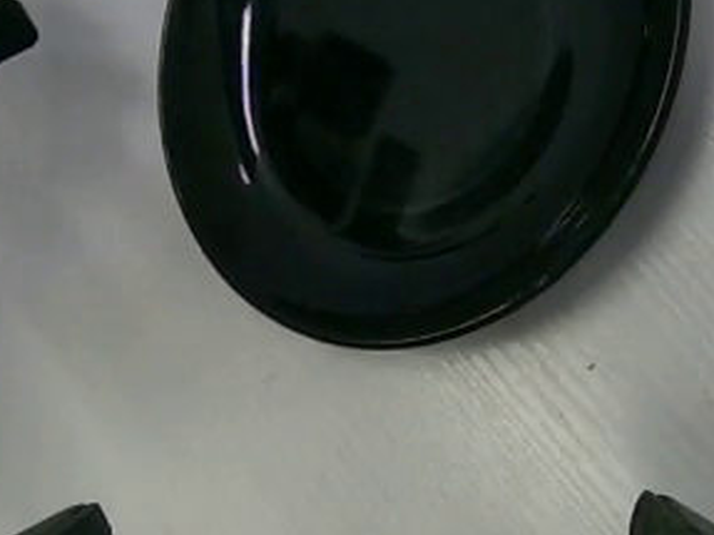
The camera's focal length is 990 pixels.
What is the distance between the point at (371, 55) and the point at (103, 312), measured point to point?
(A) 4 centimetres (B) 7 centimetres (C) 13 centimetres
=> (C) 13 centimetres
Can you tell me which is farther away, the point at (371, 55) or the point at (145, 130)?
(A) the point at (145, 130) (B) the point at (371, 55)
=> (A) the point at (145, 130)
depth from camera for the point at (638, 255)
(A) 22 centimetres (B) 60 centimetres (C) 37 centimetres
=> (A) 22 centimetres
